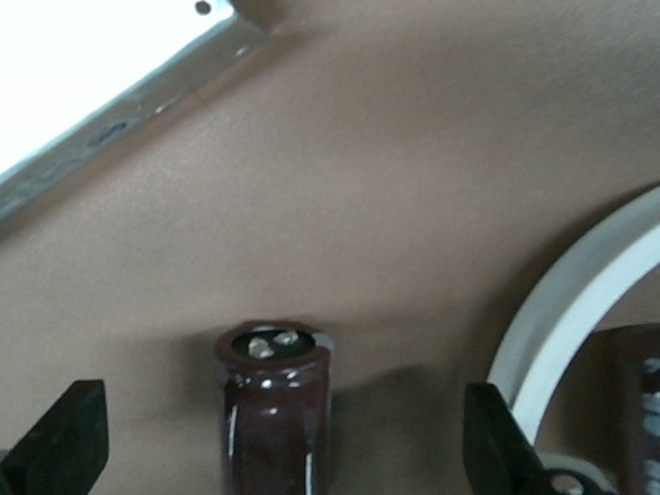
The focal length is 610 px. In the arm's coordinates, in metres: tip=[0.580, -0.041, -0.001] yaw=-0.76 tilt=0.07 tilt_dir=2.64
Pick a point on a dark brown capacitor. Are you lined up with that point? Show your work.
Dark brown capacitor: at (275, 447)
Going straight down, the gripper lands at: (285, 416)
Offset right in the image ~ 0.000 m
Offset up in the image ~ 0.000 m
Image right, in the arm's axes = (cos(yaw), sin(yaw)) = (cos(-0.76), sin(-0.76)) = (0.725, -0.689)
Image up, in the arm's axes = (-sin(yaw), cos(yaw)) = (0.689, 0.725)
Move = offset right * image right + offset up * image up = 0.000 * (0.725, -0.689) + 0.000 * (0.689, 0.725) = (0.000, 0.000) m
Target = tip + move = (0.580, -0.041) + (0.000, 0.000) = (0.580, -0.041) m
Distance to move = sqrt(0.000**2 + 0.000**2) = 0.000 m
Lined up (within 0.02 m)? 0.000 < 0.02, so yes
